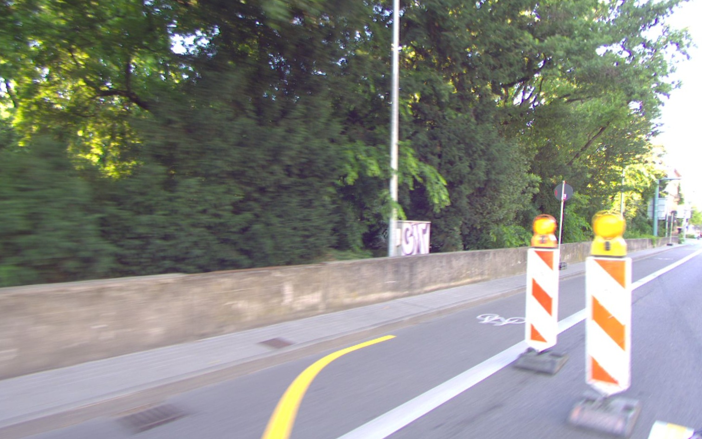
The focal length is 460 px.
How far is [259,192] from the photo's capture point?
8.40 metres

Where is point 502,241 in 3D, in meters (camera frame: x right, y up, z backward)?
(4.65, -0.66, -14.65)

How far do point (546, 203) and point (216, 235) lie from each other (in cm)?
1572

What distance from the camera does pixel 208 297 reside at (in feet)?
18.4

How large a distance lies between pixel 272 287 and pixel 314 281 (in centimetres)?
87

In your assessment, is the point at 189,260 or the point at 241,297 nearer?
the point at 241,297

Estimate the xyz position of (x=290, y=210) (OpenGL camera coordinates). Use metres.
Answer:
(-1.14, 0.17, -8.66)

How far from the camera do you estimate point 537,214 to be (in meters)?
17.1

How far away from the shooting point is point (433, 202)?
40.2 feet

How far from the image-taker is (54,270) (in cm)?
514

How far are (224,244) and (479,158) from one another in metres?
7.52

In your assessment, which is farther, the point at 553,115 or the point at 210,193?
the point at 553,115

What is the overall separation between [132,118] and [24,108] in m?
10.6

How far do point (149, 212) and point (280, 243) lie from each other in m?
2.42

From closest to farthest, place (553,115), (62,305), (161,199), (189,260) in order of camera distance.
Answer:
(62,305) → (189,260) → (161,199) → (553,115)

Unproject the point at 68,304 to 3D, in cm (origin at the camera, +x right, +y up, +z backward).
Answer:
(-277, -80, -431)

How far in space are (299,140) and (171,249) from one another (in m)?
2.99

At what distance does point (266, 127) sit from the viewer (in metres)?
8.39

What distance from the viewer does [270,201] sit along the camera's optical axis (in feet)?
27.8

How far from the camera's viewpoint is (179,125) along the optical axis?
23.1 feet

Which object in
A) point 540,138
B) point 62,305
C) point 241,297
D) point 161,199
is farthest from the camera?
point 540,138

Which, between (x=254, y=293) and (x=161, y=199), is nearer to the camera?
(x=254, y=293)

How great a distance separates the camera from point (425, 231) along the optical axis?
11.9m
